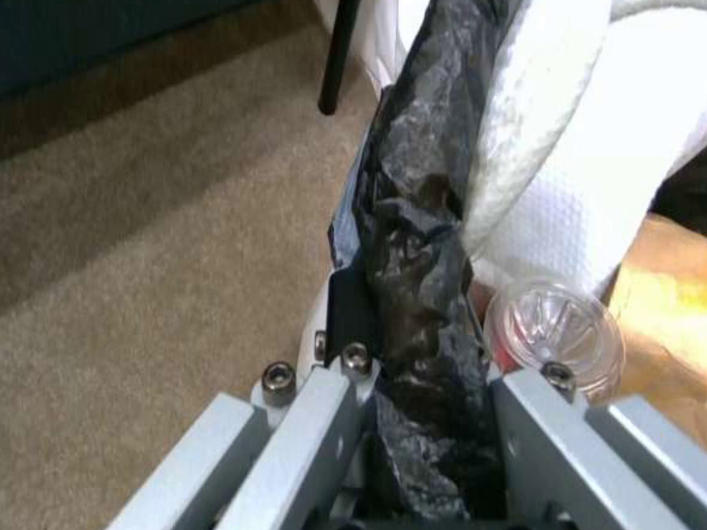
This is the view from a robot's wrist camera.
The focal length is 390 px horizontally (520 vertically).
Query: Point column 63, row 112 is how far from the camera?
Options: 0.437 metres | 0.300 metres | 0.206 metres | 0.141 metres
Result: 0.437 metres
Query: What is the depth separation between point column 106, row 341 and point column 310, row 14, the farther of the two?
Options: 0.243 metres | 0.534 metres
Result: 0.243 metres
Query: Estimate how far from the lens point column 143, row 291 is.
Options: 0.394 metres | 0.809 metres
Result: 0.394 metres
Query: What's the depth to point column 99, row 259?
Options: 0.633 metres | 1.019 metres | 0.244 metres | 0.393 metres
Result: 0.393 metres
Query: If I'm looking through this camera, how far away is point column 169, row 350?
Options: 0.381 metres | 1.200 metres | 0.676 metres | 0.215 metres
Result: 0.381 metres
